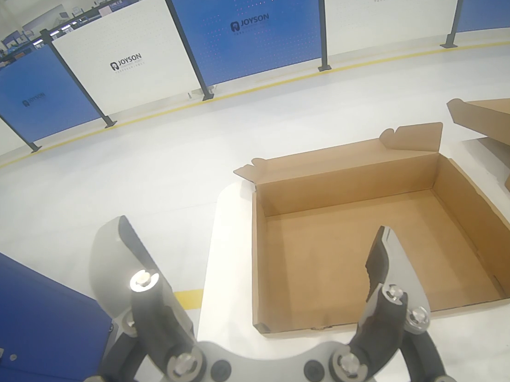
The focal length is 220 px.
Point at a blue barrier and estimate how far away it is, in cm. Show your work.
Pixel: (244, 25)
Edge pixels: (186, 36), (318, 3)
Size in the image = √((318 - 186)² + (36 - 3)²) = 136 px
Physical size ≈ 143.9 cm
Depth = focal length · physical size / size in the image = 220 · 143.9 / 136 = 232.8 cm
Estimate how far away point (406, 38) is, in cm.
242.2
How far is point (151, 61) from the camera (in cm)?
246.2
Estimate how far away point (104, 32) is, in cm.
216.7
